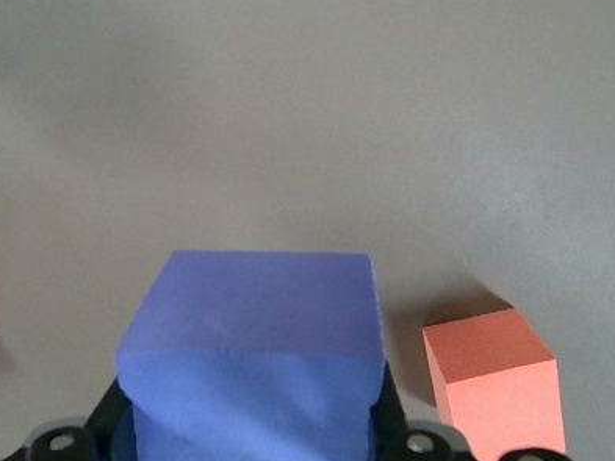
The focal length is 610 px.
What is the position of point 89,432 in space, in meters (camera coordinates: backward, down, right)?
(-0.122, 0.040, -0.043)

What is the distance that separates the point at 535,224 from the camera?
14.53 inches

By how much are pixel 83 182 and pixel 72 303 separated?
0.078 m

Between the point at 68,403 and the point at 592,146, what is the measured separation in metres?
0.362

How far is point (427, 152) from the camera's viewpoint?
0.351 meters

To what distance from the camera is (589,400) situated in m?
0.412

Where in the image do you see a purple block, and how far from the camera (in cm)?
(251, 402), 13.4 cm

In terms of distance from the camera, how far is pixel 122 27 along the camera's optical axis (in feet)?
1.050

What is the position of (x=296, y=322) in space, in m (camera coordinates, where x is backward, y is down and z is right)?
(-0.142, 0.021, -0.003)

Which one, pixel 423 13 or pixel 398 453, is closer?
pixel 398 453

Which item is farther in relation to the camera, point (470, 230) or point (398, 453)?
point (470, 230)

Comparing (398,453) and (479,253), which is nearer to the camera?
(398,453)

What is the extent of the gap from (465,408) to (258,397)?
234mm

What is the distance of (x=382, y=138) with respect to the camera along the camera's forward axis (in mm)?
347

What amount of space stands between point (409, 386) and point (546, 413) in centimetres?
8.9

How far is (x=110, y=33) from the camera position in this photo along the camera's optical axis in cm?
32.1

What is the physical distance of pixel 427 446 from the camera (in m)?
0.118

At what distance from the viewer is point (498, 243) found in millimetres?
372
